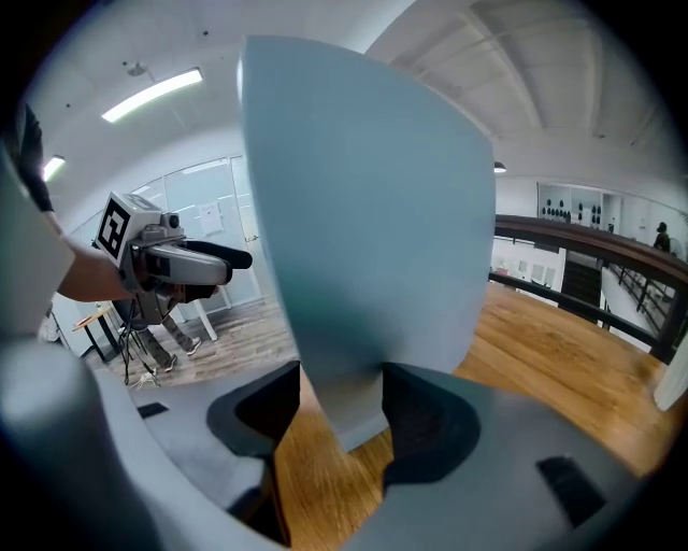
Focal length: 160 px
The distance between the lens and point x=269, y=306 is 229 cm.
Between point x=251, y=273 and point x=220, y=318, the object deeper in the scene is point x=251, y=273.
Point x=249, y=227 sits 227 cm from the camera.
